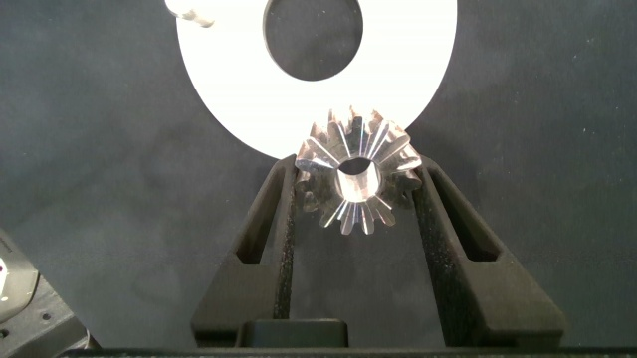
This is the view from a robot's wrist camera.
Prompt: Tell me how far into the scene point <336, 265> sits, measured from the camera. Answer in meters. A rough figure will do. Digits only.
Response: 0.20

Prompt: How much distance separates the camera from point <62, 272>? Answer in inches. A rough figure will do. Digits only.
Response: 9

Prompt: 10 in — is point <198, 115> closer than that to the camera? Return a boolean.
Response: True

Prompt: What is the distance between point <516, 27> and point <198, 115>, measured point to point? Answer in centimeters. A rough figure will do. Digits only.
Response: 17

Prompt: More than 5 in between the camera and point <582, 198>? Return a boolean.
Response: True

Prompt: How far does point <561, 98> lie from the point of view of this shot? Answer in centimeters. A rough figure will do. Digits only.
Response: 16

